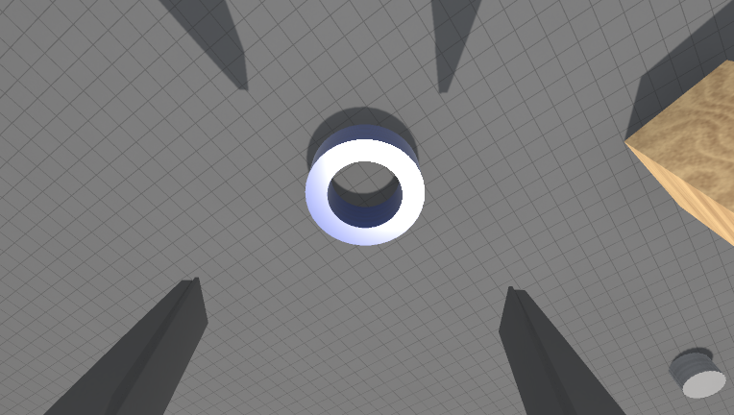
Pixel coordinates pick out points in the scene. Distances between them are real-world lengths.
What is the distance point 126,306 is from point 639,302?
0.282 meters

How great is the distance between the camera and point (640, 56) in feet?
0.549

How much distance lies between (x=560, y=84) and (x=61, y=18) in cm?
20.0

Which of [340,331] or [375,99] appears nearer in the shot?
[375,99]

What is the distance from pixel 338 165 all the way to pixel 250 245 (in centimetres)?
7.3

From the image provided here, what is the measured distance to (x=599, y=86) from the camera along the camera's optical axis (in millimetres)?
173

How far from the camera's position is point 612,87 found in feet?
0.569

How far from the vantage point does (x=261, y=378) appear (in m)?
0.261

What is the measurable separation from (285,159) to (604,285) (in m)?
0.179

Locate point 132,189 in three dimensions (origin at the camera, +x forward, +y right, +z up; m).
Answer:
(0.198, -0.111, 0.008)

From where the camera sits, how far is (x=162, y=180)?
0.195 metres

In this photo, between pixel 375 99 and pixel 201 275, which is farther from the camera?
pixel 201 275

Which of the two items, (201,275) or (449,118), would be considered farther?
(201,275)

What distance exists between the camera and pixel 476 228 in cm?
20.7

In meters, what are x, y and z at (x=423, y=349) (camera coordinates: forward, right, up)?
(0.249, 0.033, -0.083)

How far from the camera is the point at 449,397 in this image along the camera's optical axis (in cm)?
26.9

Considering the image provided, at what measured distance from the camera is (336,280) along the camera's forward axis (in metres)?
0.224
